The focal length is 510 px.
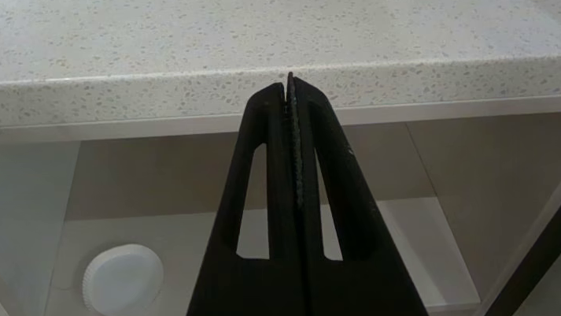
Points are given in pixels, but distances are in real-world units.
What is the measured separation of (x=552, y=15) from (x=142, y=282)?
53.9cm

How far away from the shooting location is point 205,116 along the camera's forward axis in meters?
0.356

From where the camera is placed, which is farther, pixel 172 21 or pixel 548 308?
pixel 548 308

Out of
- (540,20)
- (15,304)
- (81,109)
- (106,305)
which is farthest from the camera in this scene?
(106,305)

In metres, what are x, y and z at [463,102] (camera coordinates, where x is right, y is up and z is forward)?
(0.134, 0.042, 0.384)

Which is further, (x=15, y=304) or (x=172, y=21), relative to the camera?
(x=15, y=304)

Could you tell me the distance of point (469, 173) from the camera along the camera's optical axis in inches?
27.60

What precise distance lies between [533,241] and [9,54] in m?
0.557

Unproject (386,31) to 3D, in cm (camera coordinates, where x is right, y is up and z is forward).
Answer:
(8.0, 9.5, 38.5)

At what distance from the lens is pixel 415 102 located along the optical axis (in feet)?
1.234

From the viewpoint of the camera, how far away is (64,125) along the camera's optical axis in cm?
34.5

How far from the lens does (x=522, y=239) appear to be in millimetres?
596

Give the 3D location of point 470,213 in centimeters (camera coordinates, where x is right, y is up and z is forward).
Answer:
(25.2, -7.2, 71.0)

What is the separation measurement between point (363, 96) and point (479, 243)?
0.416 metres

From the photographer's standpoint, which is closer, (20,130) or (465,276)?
(20,130)

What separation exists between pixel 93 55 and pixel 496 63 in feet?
0.935

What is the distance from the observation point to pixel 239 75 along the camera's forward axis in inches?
13.45

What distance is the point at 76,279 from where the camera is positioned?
0.675 metres

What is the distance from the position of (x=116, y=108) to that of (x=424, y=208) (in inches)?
21.82

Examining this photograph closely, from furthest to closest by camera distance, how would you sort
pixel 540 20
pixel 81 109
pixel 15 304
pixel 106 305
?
pixel 106 305
pixel 15 304
pixel 540 20
pixel 81 109

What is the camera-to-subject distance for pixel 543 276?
638mm

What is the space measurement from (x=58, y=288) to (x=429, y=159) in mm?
564

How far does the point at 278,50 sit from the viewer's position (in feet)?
1.185
